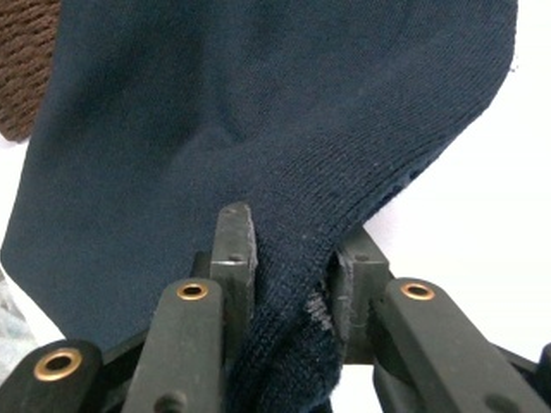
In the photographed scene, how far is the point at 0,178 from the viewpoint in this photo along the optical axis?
34.1 centimetres

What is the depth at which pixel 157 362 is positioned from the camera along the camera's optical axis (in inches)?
2.07

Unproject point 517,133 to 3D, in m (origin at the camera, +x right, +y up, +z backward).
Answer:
(0.173, 0.053, -0.280)

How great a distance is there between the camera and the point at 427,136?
0.09m

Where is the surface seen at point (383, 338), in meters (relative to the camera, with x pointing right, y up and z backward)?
(0.020, -0.024, -0.070)

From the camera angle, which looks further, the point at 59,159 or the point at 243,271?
the point at 59,159

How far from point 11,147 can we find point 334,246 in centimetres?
41.1

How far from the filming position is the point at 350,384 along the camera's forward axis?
198 mm

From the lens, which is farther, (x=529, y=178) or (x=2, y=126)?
(x=2, y=126)

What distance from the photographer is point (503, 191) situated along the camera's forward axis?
0.25m

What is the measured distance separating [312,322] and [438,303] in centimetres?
2.7

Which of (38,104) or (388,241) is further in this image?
(38,104)

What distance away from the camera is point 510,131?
0.28 metres

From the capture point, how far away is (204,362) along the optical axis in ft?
0.17

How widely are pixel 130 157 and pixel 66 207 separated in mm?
45

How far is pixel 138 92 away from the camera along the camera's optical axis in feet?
0.62

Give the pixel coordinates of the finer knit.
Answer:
(272, 112)

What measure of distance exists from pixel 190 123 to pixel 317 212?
12.6 centimetres
